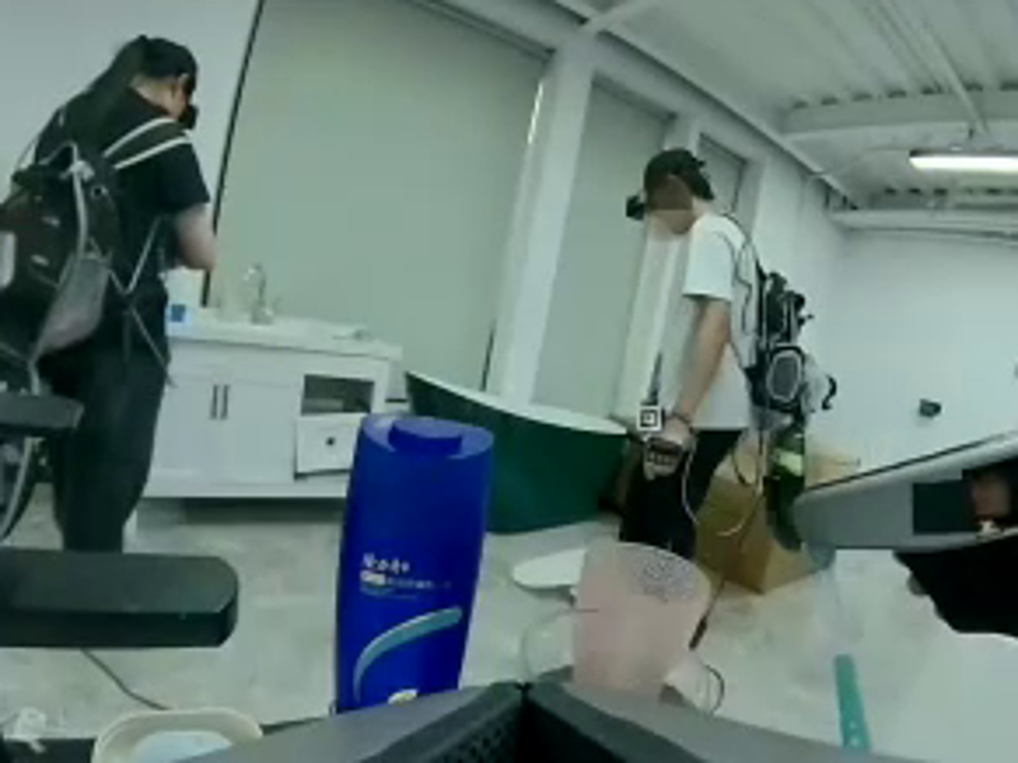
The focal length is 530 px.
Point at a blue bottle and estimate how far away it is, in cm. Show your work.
Pixel: (411, 568)
Endpoints: (339, 559), (478, 573)
Apparent span = √((478 − 339)² + (573 − 559)²) = 140 px
Actual span ≈ 5.5 cm
Distance from the camera = focal length × actual span ÷ apparent span = 530 × 5.5 ÷ 140 = 20.8 cm
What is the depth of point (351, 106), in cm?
228.0
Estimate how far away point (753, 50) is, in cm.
263.8
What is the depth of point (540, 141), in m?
2.755
